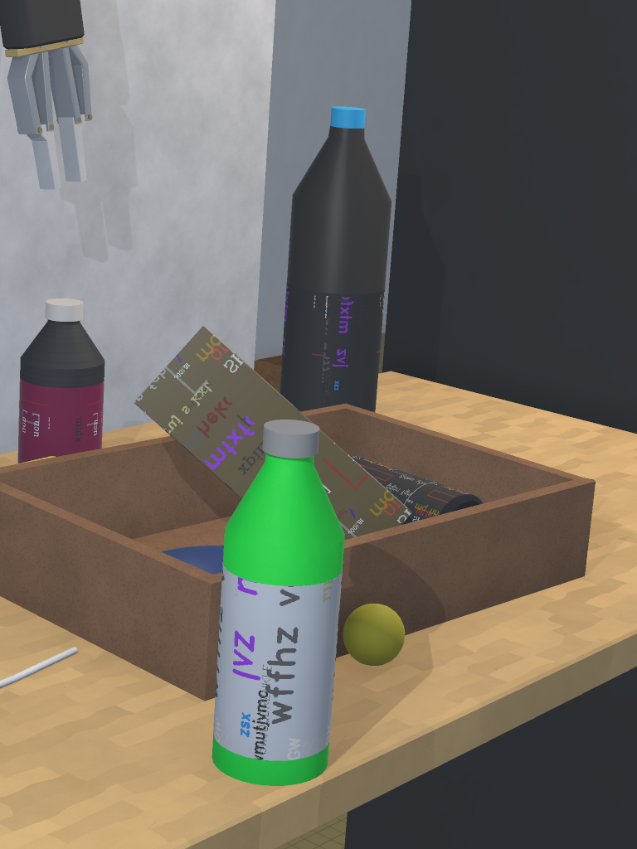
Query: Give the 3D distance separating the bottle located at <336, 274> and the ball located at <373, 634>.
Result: 0.49 meters.
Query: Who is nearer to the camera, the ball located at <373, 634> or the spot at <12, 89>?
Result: The ball located at <373, 634>.
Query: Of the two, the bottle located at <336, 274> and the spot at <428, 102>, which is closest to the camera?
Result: The bottle located at <336, 274>.
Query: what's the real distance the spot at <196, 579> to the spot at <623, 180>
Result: 0.82 meters.
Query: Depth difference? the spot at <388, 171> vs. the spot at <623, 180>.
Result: 4.29 meters.
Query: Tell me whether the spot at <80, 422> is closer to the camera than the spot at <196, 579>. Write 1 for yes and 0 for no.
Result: 0
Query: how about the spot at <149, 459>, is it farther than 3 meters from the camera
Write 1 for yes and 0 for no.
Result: 0
